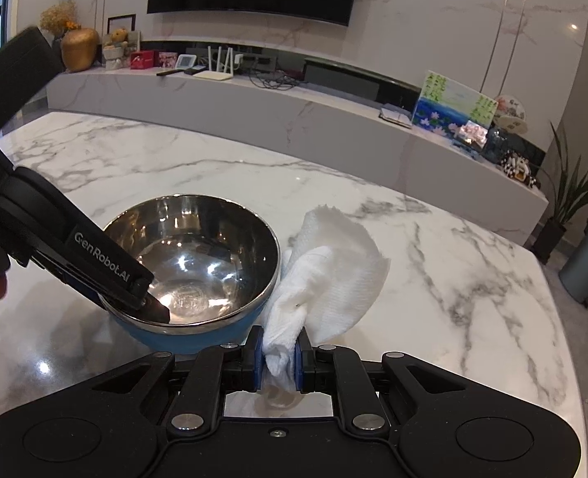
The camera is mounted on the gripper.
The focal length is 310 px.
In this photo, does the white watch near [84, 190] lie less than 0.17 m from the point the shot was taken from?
No white watch in this image
Locate the marble table with one point.
[446, 250]
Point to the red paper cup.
Not in frame
what is distance of the surface at [41, 271] to the camera
Approximately 0.227 m
Could you estimate how far the surface at [112, 47] is from the camera?
Approximately 1.499 m
